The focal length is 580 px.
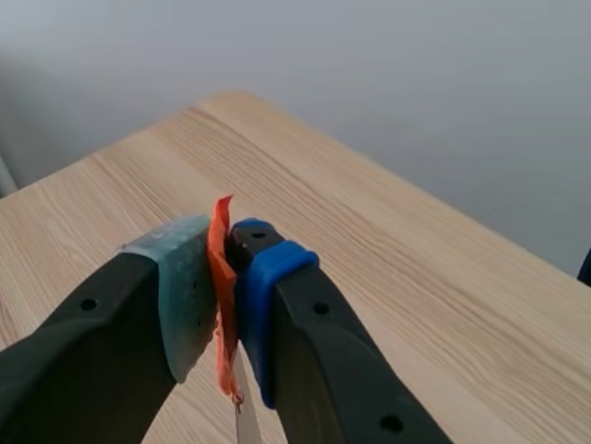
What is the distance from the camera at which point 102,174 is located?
0.70m

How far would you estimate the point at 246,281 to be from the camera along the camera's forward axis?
108mm

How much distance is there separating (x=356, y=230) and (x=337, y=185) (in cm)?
7.4

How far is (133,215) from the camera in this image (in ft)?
2.08

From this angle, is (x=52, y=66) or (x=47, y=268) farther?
(x=52, y=66)

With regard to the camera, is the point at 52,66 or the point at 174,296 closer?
the point at 174,296

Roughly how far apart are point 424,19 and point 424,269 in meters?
0.53

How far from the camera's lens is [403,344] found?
1.545 ft

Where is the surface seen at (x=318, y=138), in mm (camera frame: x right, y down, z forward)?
(27, -101, 703)

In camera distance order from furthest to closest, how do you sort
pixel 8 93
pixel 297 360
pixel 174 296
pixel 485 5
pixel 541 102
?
pixel 8 93, pixel 541 102, pixel 485 5, pixel 174 296, pixel 297 360

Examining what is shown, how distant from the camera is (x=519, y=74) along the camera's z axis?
93.4cm

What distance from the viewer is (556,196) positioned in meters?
1.08

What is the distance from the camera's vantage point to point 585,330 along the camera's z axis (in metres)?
0.46

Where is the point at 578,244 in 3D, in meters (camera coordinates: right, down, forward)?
(0.555, 0.045, 1.142)

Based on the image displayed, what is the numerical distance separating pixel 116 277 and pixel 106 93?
1107 millimetres

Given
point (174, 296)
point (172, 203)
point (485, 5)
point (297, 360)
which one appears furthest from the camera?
point (485, 5)

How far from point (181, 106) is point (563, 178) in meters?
0.72

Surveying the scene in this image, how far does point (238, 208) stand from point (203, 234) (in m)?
0.51

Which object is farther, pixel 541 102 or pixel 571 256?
pixel 571 256

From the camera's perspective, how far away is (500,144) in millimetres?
1028

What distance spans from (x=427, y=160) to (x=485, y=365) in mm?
681

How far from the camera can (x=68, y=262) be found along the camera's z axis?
589 millimetres

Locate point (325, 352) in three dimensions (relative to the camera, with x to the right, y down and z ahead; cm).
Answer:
(0.4, 1.7, 7.7)
